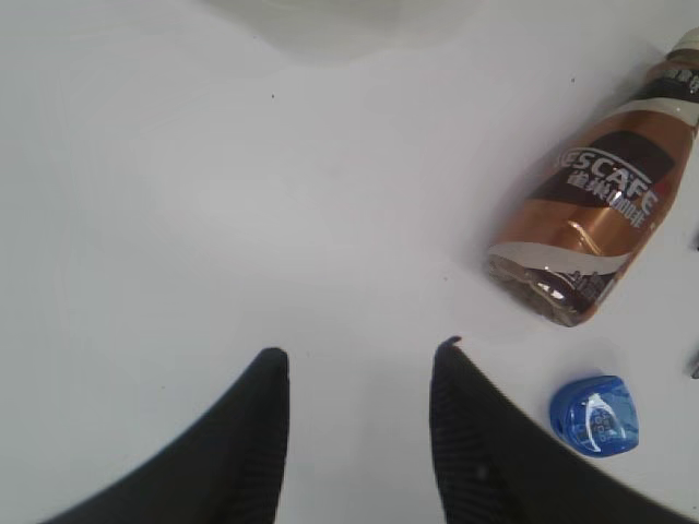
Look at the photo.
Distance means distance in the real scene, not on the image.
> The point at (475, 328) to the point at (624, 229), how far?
9.0 cm
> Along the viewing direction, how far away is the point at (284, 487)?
28.0 cm
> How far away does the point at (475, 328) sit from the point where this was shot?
29.0 cm
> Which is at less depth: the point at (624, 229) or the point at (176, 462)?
the point at (176, 462)
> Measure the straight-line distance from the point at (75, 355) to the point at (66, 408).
2.7 cm
